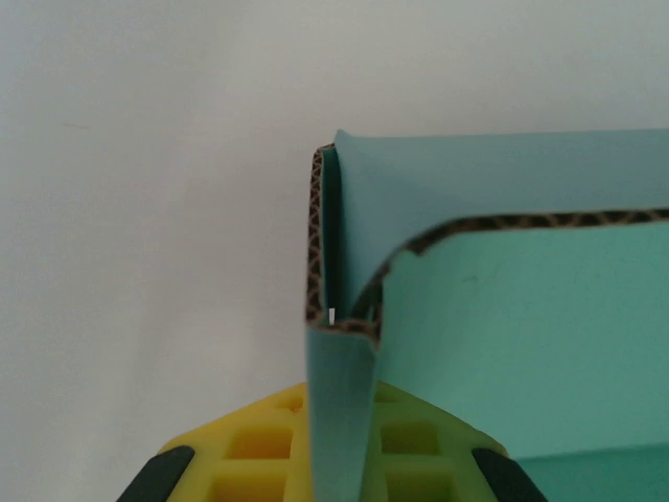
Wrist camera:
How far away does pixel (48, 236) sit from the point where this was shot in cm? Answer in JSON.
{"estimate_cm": 16.2}
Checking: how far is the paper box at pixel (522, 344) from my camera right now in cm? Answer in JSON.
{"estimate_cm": 13.6}
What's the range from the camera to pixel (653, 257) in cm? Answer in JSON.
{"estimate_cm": 12.8}
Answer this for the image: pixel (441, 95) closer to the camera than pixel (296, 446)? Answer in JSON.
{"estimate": false}
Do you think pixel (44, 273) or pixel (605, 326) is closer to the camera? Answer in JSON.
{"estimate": "pixel (605, 326)"}
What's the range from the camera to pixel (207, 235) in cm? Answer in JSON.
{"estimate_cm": 15.1}
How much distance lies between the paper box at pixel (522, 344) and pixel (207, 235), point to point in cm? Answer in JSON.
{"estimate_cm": 11.7}
